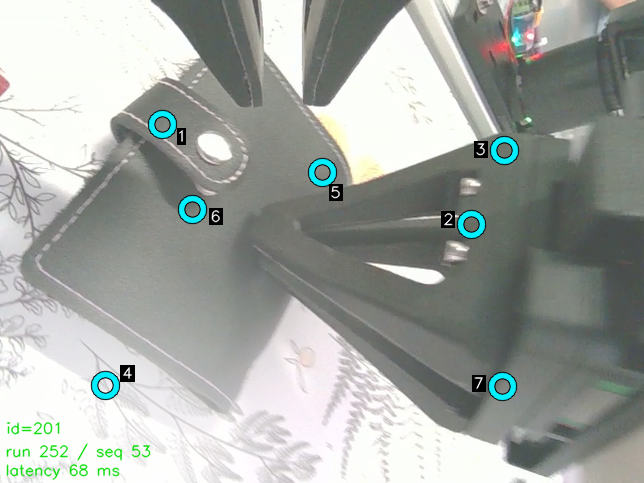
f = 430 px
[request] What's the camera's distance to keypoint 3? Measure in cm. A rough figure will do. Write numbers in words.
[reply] twelve centimetres
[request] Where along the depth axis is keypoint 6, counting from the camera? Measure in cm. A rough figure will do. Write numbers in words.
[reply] thirteen centimetres
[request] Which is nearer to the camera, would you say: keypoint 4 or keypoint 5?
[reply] keypoint 4
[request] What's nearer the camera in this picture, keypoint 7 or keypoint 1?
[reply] keypoint 7
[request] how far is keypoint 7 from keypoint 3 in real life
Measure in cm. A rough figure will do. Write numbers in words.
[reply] six centimetres
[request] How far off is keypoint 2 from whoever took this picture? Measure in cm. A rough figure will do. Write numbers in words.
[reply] eleven centimetres
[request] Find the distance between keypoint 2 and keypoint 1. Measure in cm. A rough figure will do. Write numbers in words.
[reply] nine centimetres
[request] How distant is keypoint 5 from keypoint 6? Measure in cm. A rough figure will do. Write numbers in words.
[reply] six centimetres
